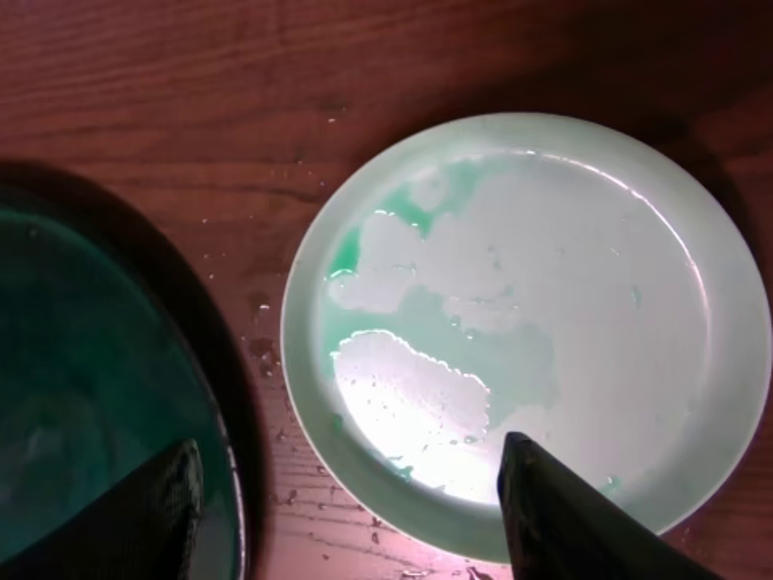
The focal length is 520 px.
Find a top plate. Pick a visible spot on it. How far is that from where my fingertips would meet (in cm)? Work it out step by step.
Where the fingertips would meet: at (340, 479), depth ≈ 9.5 cm
Top plate: at (527, 290), depth ≈ 22.1 cm
Ahead = object depth − fingertip depth = 22.1 − 9.5 = 12.6 cm
Right of the fingertips ≈ 7.9 cm
Down from the fingertips ≈ -3.4 cm
Straight-line distance = √(ahead² + right² + down²) = √(12.6² + 7.9² + (-3.4)²) = 15.3 cm
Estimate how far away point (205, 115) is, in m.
0.269
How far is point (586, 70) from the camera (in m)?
0.213
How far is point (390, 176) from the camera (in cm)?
21.8
